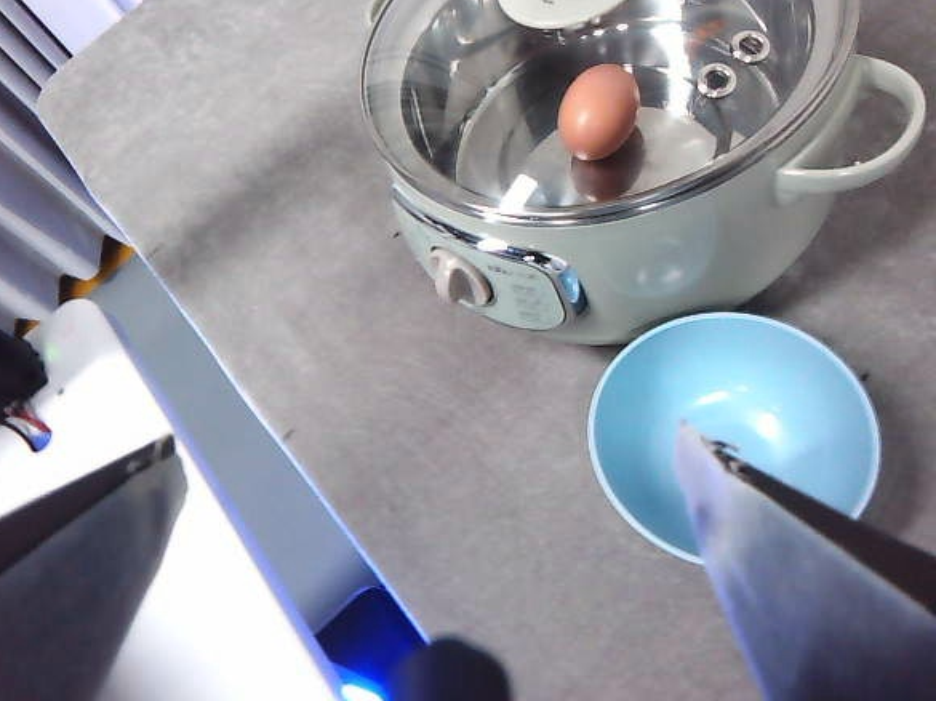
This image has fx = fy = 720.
Question: How far must you still advance to be level with the steamer at pixel <616, 173>? Tell me briefly.
Answer: Approx. 30.9 centimetres.

Question: What distance lies between the plate at pixel <733, 429> and the tips of the gripper? Tell me briefly.
Answer: I estimate 28.2 centimetres.

Question: Give me the side offset to the steamer at pixel <616, 173>, measured from the fingertips. Tell me briefly.
Answer: Should be 10.6 centimetres to the right.

